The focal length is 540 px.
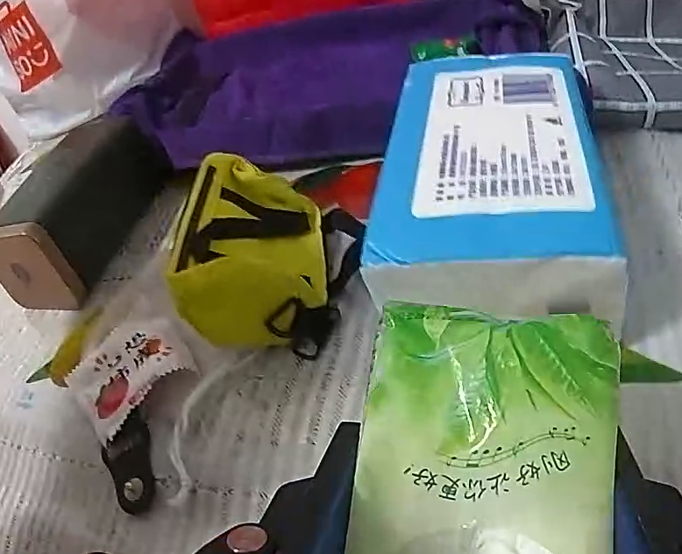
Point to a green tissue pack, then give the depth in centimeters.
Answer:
[486,474], 9.4 centimeters

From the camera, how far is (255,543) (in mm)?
79

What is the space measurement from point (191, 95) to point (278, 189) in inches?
10.34

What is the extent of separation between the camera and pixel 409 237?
182 mm

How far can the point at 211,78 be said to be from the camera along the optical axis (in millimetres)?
514

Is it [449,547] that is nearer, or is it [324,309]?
[449,547]

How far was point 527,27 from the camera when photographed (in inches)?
13.77

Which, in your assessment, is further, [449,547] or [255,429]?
[255,429]

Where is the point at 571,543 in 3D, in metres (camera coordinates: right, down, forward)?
(0.038, 0.047, 0.080)

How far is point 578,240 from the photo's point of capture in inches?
6.33

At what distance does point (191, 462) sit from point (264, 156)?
0.197 m

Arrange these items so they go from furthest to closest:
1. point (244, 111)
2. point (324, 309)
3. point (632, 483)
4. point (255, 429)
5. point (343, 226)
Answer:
1. point (244, 111)
2. point (343, 226)
3. point (324, 309)
4. point (255, 429)
5. point (632, 483)

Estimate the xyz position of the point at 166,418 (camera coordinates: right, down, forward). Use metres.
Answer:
(-0.081, 0.061, 0.231)

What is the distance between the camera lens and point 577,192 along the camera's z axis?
17.5 cm

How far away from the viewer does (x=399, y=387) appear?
0.111 m

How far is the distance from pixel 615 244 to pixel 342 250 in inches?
5.68

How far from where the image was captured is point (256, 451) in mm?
206

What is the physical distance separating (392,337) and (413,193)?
9.3 centimetres

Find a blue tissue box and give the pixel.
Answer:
[495,167]
